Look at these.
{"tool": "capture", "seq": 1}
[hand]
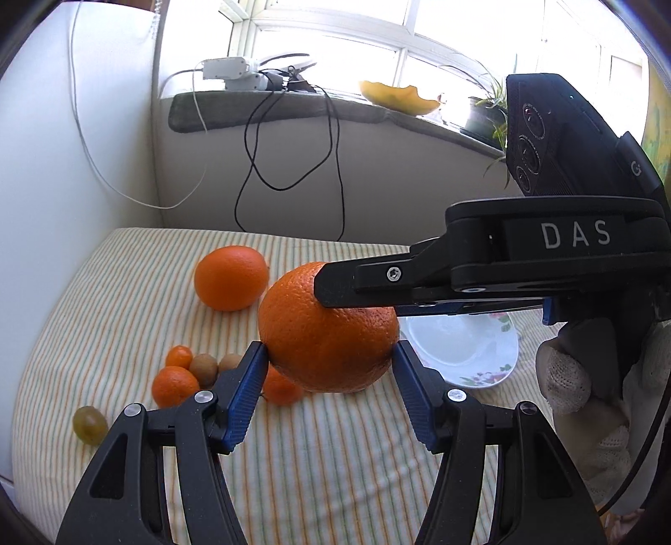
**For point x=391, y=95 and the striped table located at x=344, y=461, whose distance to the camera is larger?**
Probably point x=391, y=95.

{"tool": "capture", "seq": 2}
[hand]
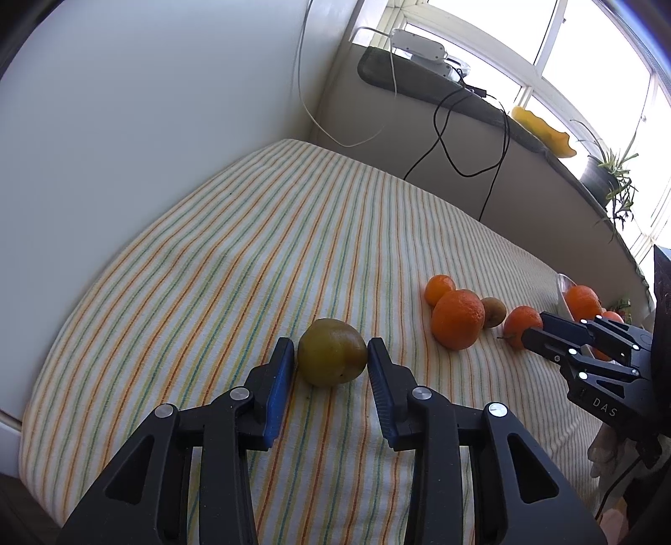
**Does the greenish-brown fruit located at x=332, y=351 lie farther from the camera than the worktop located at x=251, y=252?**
No

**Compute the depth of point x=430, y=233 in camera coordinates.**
The depth is 10.1 inches.

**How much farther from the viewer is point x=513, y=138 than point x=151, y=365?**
Something like 10.8 inches.

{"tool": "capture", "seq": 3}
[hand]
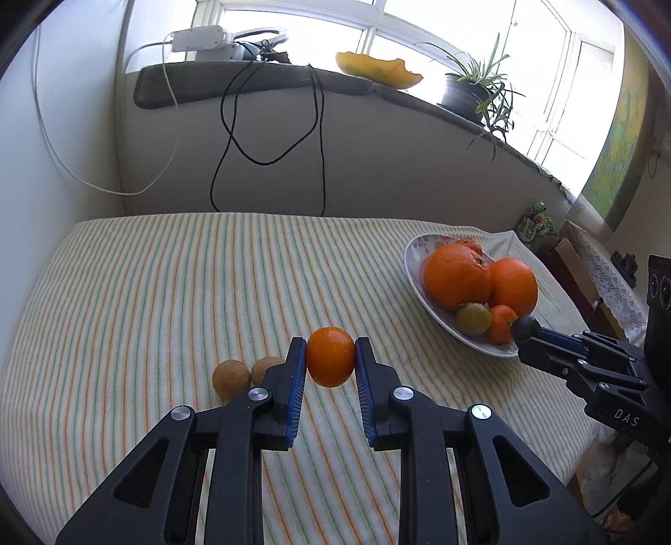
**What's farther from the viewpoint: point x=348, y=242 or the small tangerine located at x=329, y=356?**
Point x=348, y=242, by depth.

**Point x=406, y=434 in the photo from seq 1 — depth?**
7.0 inches.

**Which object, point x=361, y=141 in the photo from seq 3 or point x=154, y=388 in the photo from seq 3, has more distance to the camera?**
It would be point x=361, y=141 in the photo from seq 3.

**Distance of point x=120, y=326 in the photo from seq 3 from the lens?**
Roughly 6.0 inches.

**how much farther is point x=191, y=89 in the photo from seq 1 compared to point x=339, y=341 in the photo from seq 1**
Depth difference is 9.6 inches.

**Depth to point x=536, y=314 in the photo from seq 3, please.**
Around 11.3 inches.

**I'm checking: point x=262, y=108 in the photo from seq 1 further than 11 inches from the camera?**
Yes

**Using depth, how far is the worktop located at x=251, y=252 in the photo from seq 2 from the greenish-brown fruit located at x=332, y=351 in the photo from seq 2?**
I'd say 3.6 inches.

